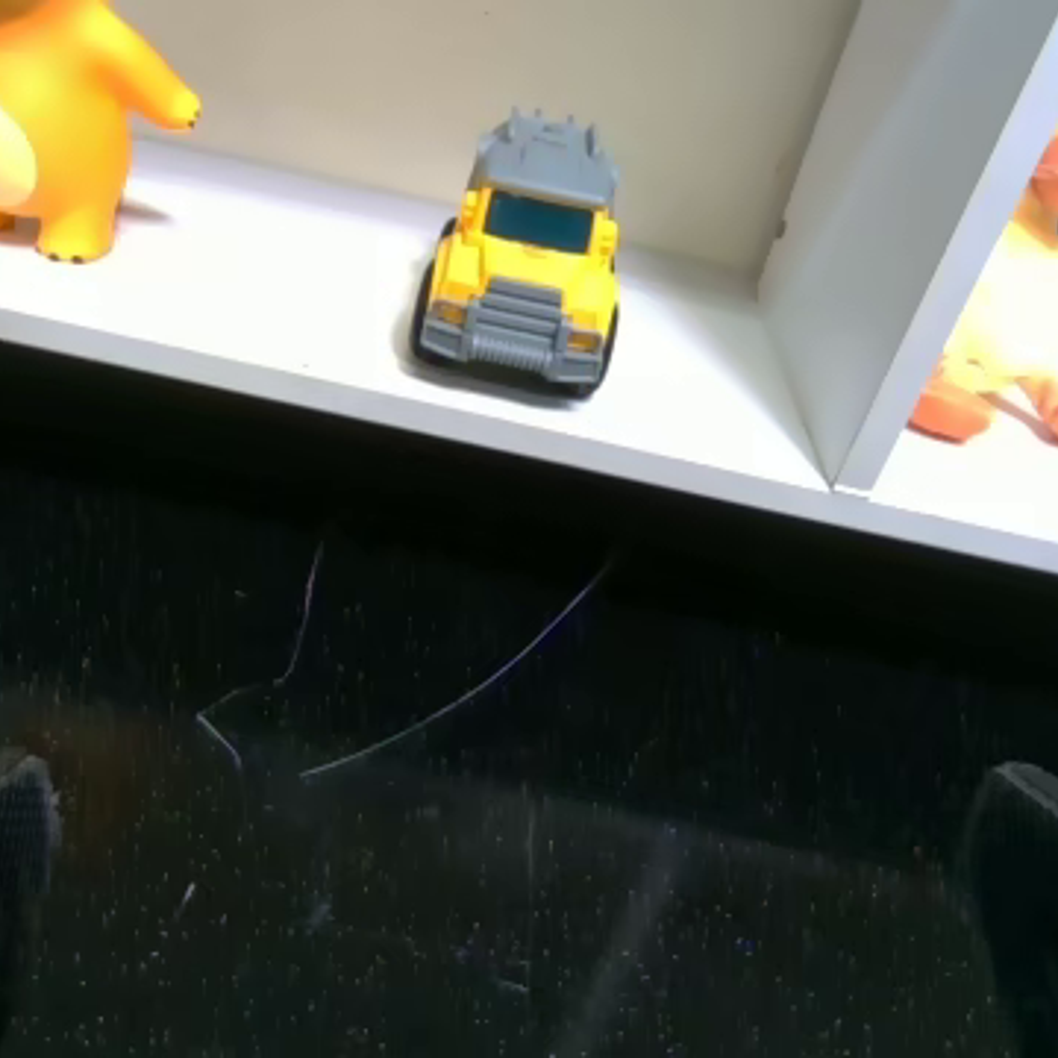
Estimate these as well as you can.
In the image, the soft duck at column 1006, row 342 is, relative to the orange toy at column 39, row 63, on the right.
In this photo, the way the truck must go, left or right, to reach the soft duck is right.
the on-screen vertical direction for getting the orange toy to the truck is down
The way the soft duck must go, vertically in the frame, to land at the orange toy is up.
